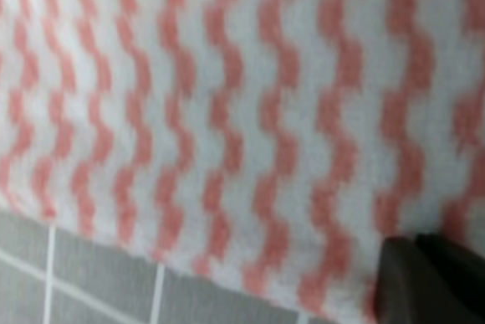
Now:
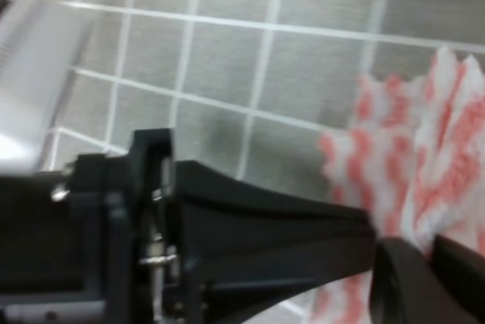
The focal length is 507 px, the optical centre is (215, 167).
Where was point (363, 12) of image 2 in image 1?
out of view
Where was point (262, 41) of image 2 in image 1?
out of view
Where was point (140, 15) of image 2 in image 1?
out of view
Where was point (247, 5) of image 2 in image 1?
out of view
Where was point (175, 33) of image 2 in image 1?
out of view
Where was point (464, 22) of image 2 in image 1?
out of view
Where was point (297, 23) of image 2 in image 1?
out of view
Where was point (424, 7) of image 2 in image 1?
out of view
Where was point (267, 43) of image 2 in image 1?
out of view
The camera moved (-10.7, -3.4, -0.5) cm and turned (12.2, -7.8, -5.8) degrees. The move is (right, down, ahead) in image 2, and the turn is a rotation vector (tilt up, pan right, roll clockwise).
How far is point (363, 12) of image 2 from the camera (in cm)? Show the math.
In image 1: out of view, so can't triangulate
Depth ≈ 20.0 cm
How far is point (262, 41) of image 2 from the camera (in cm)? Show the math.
In image 1: out of view, so can't triangulate
Depth ≈ 22.9 cm
